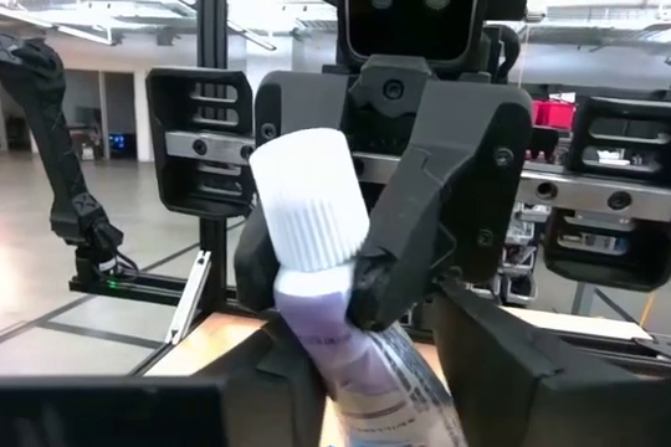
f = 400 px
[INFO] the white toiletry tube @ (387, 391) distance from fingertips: 3.6 cm
